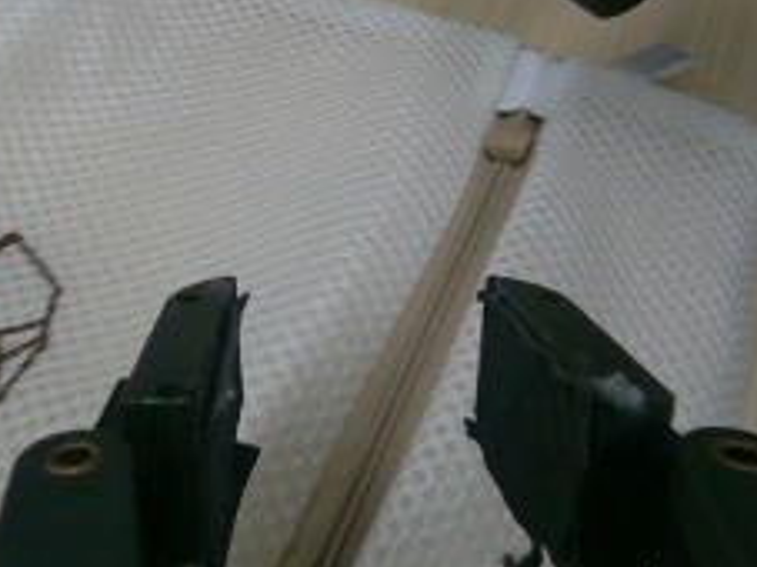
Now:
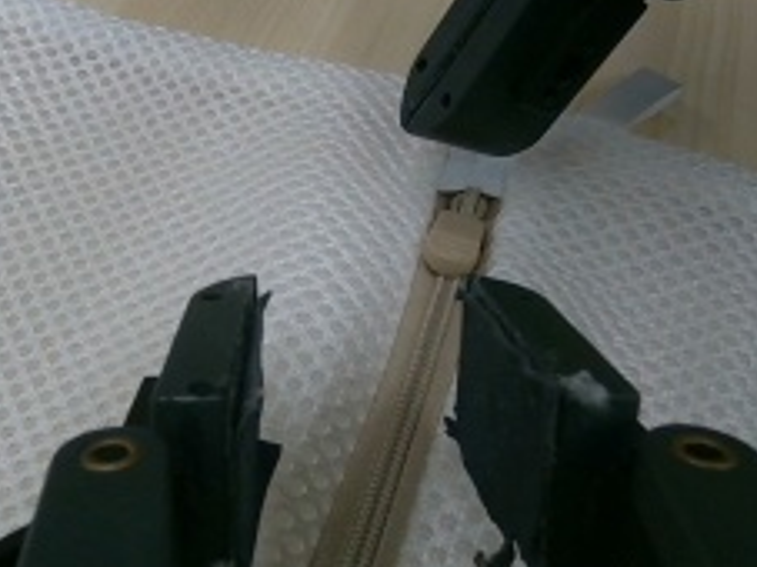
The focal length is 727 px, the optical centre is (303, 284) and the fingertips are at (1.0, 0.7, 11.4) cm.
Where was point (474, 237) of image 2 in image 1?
[524, 137]
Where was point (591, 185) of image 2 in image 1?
[615, 112]
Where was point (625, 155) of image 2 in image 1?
[643, 95]
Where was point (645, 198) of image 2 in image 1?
[656, 127]
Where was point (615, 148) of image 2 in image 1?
[636, 90]
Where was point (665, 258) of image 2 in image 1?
[666, 170]
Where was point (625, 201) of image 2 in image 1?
[640, 128]
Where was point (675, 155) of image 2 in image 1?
[683, 99]
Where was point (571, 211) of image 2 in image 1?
[599, 131]
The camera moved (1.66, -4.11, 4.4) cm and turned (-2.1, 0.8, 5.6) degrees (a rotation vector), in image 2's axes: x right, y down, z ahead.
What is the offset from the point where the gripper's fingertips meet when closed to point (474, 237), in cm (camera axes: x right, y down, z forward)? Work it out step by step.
Same point in image 1: (524, 137)
Lens distortion: small
Corrected for the turn = (524, 137) rotated by (2.1, -0.8, -5.6) degrees = (498, 89)
Disparity in y = 89 − 237 = -148 px
Pixels from centre = 89 − 284 = -195 px
Depth = (focal length × move down − pixels from centre × move ahead) ÷ disparity = (727 × (-4.11) − (-195) × 4.4) ÷ (-148) = (-2987.97 − (-858)) ÷ (-148) = -2129.97 ÷ (-148) = 14.4 cm
Right of the camera = (x − centre x) × depth ÷ focal length = (474 − 303) × 14.4 ÷ 727 = 3.4 cm
Down from the camera = (y − centre y) × depth ÷ focal length = (237 − 284) × 14.4 ÷ 727 = -0.9 cm
From the fingertips = (right, down, depth) − fingertips = (3.4, -0.9, 14.4) − (1.0, 0.7, 11.4) = (2.4, -1.6, 3.0) cm
Would closing now pinch that exact spot? no
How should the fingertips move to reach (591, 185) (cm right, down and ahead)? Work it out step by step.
Same point in image 1: (615, 112)
Lens distortion: small
Corrected for the turn = (615, 112) rotated by (2.1, -0.8, -5.6) degrees = (587, 55)
Disparity in y = 55 − 185 = -130 px
Pixels from centre = 55 − 284 = -229 px
Depth = (focal length × move down − pixels from centre × move ahead) ÷ disparity = (727 × (-4.11) − (-229) × 4.4) ÷ (-130) = (-2987.97 − (-1007.6)) ÷ (-130) = -1980.37 ÷ (-130) = 15.2 cm
Right of the camera = (x − centre x) × depth ÷ focal length = (591 − 303) × 15.2 ÷ 727 = 6.0 cm
Down from the camera = (y − centre y) × depth ÷ focal length = (185 − 284) × 15.2 ÷ 727 = -2.1 cm
From the fingertips = (right, down, depth) − fingertips = (6.0, -2.1, 15.2) − (1.0, 0.7, 11.4) = (5.0, -2.8, 3.8) cm
Would closing now pinch that exact spot? no
